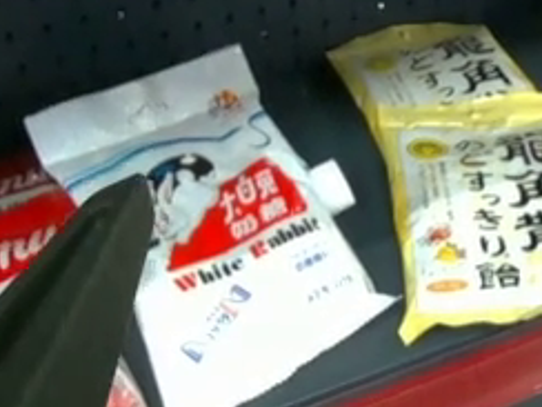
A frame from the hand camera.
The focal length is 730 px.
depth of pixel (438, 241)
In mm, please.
414 mm or so.

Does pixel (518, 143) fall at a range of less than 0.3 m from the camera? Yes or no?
no

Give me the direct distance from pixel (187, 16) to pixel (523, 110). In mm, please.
The distance is about 249 mm.

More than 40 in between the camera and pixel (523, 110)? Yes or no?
no

